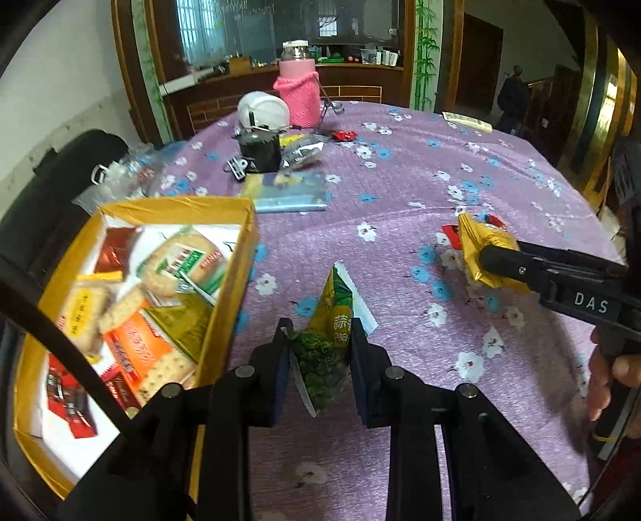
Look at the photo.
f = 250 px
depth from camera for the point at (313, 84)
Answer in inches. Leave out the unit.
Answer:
14.3
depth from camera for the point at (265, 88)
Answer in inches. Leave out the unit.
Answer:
35.2
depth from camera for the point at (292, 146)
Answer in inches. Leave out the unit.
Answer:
12.1
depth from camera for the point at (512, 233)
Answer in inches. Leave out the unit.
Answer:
9.5
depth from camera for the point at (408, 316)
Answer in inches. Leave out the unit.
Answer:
7.2
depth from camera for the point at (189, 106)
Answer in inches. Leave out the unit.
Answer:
37.0
